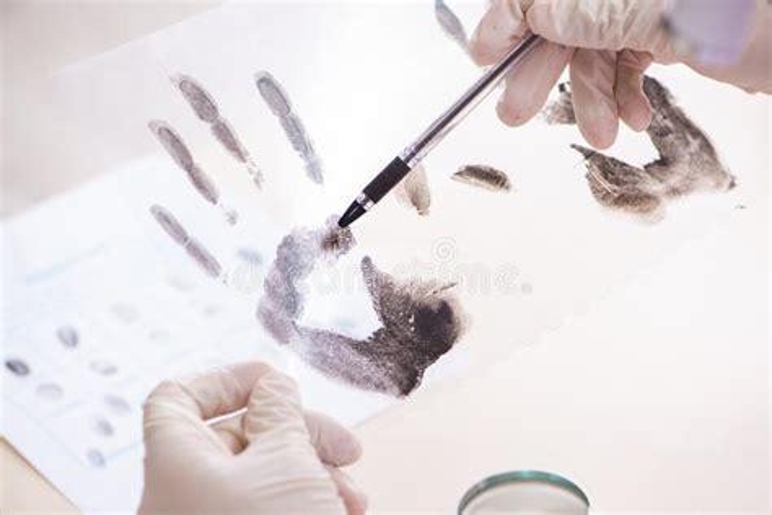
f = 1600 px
Query: What's the camera's distance to the black pen at (435, 134)?
Result: It's about 62 centimeters away.
